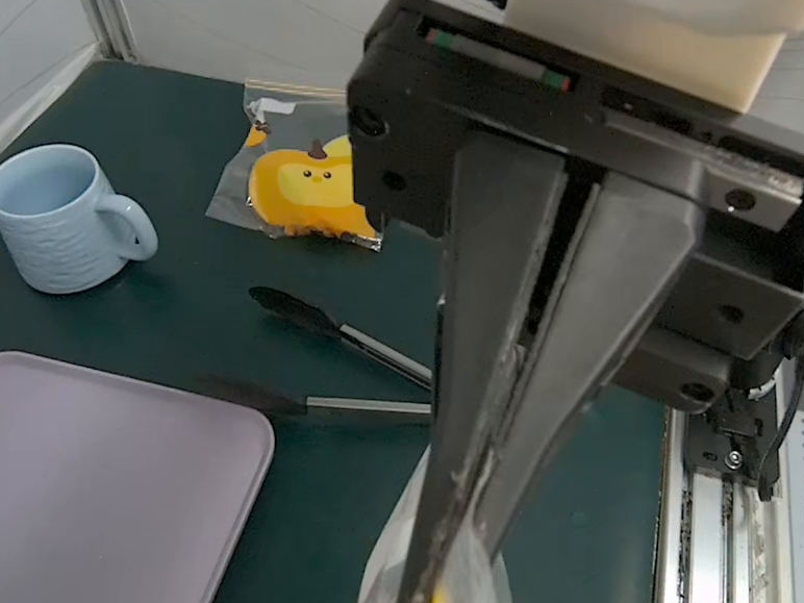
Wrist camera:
> Which vertical edge of the picture, left or right, is nearest to the pale blue mug?
Left
> For someone standing in front of the camera and facing it, is the pale blue mug to their left or right?
Right
> Tapping the lilac tray at (x=69, y=486) on its left edge sends it which way, away from the centre or toward the centre of the image?
Toward the centre
